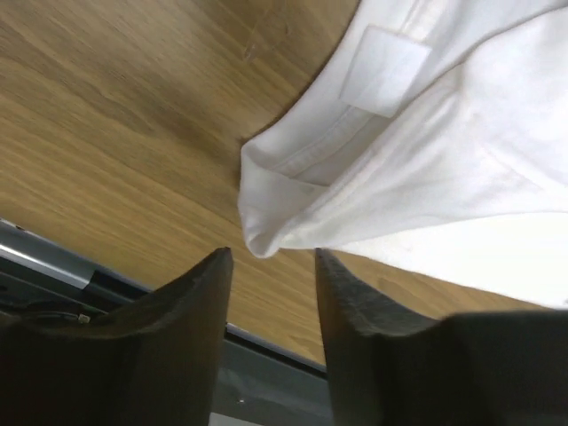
Looking through the camera, the spot at pixel <366, 238> is about 17.4 cm away.
Measured from the camera, the spot at pixel <98, 61> is 13.8 cm away.
Between the spot at pixel <182, 142> and the spot at pixel <85, 67>, the one lying at greater depth is the spot at pixel <182, 142>.
